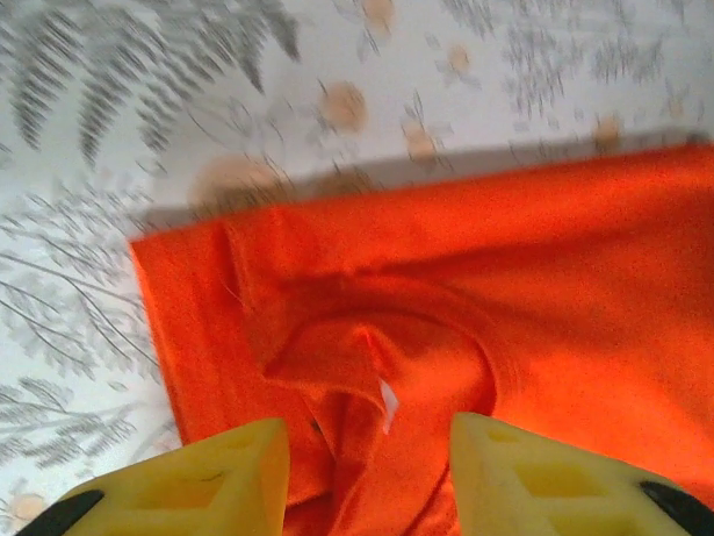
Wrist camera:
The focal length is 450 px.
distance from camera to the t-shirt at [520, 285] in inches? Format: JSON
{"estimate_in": 7.7}
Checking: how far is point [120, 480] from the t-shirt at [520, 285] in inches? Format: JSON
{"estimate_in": 6.7}
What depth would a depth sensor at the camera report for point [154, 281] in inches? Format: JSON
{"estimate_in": 6.4}
